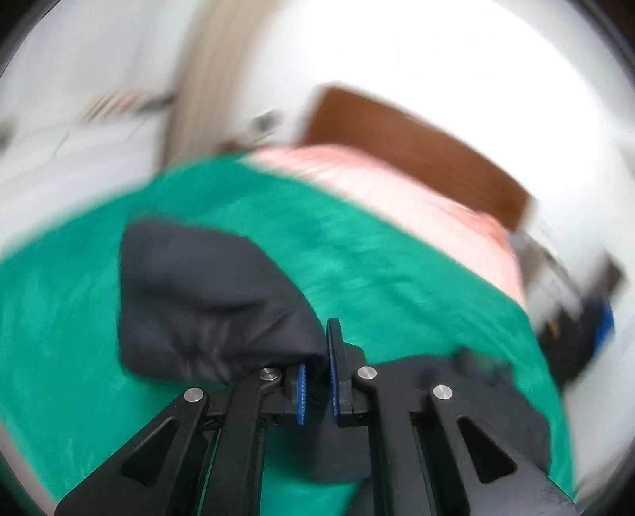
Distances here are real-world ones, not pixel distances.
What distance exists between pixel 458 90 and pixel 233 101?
1834mm

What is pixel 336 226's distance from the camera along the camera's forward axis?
0.727m

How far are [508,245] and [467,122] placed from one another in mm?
968

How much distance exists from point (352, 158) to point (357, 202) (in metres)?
0.676

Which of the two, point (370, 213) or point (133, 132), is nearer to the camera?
point (370, 213)

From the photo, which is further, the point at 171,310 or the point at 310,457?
the point at 310,457

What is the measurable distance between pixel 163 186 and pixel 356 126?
1446mm

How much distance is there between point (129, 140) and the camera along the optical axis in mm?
1127

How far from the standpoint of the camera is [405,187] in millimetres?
1382

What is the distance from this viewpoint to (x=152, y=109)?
116.9cm

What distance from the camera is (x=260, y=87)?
164.3 centimetres

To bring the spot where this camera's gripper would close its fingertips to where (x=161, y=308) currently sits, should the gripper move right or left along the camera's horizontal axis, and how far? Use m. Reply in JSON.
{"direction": "left", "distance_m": 0.066}

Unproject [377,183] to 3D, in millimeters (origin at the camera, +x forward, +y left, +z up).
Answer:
(1320, -353, 448)

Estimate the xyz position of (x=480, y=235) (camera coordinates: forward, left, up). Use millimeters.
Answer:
(1397, -1136, 186)

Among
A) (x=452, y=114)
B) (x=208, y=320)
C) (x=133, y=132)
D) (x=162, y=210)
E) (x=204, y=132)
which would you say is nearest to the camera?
(x=208, y=320)

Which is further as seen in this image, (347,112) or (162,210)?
(347,112)

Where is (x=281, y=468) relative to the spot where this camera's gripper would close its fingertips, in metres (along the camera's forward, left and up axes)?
(0.071, 0.038, -0.199)

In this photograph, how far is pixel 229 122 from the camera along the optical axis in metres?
1.817

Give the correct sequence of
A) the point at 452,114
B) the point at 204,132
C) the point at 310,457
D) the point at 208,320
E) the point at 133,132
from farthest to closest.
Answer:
1. the point at 204,132
2. the point at 452,114
3. the point at 133,132
4. the point at 310,457
5. the point at 208,320

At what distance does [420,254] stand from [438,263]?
9.1 centimetres

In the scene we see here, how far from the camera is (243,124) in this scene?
6.036 feet

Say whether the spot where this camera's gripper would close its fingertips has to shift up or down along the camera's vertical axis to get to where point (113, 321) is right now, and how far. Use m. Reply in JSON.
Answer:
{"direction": "down", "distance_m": 0.049}

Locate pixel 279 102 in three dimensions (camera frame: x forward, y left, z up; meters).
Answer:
(1.677, 0.299, 1.306)

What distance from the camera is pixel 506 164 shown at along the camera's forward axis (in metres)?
1.375

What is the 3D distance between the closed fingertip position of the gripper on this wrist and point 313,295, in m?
0.328

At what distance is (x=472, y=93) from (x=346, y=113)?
1.027 metres

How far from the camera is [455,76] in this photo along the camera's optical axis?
1202 mm
